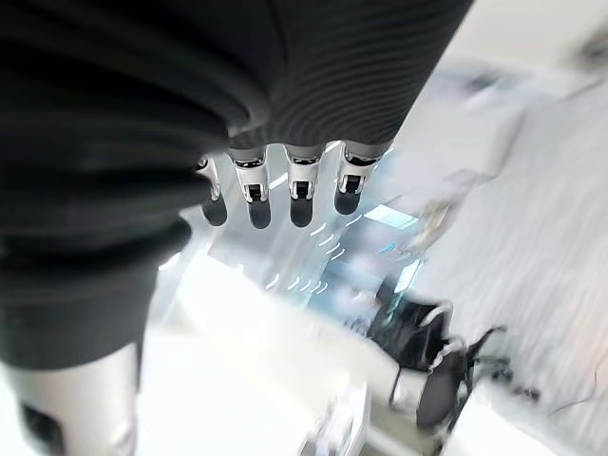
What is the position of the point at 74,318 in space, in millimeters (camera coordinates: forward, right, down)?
(54, -39, 14)

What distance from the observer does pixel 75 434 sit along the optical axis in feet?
0.216

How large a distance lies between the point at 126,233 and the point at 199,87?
29 mm

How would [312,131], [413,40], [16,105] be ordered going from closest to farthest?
[16,105] → [413,40] → [312,131]

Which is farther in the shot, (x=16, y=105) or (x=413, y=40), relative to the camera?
(x=413, y=40)

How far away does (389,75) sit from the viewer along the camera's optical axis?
6.8 cm

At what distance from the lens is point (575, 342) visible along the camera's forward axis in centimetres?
104.0

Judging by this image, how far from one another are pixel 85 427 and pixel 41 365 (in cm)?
2.1

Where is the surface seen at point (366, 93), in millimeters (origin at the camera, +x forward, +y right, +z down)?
(74, 19, -36)

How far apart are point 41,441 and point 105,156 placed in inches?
2.56

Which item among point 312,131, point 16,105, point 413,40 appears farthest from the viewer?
point 312,131

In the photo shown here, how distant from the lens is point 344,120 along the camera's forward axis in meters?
0.083

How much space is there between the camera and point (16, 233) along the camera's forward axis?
4.7 cm

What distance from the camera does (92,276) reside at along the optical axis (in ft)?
0.171

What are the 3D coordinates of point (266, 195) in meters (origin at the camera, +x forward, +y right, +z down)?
(0.184, -0.015, -0.029)

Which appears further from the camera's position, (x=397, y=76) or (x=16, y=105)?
(x=397, y=76)

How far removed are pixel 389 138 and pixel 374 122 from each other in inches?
0.52

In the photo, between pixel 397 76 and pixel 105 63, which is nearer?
pixel 105 63

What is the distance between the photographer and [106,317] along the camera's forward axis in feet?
0.190

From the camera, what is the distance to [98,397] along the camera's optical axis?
65mm

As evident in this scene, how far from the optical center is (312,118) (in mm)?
80

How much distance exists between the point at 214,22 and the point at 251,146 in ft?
0.184
